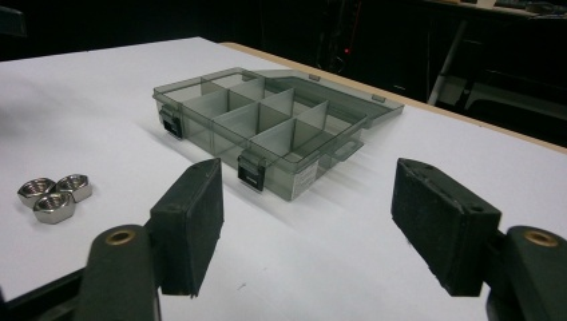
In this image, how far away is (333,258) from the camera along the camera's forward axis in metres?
0.205

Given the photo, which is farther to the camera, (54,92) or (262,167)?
(54,92)

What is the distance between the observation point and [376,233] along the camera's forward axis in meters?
0.228

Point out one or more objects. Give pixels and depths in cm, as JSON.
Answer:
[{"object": "nuts", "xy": [52, 194], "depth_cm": 21.1}]

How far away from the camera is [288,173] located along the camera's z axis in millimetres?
227

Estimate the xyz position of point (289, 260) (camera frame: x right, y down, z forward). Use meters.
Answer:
(0.004, 0.069, 0.201)

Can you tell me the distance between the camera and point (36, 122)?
0.315m

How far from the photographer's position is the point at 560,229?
0.826 feet

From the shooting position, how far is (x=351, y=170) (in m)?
0.295

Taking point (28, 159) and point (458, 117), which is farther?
point (458, 117)

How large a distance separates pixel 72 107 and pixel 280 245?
31.3 cm

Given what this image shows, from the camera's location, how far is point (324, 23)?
71.36 inches

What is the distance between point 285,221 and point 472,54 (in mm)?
1713

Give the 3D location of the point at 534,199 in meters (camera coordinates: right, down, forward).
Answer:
(0.246, 0.039, 0.283)

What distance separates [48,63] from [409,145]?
1.808 ft

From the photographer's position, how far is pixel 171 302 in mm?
169

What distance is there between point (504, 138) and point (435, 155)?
0.450 feet

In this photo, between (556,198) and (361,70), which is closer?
(556,198)
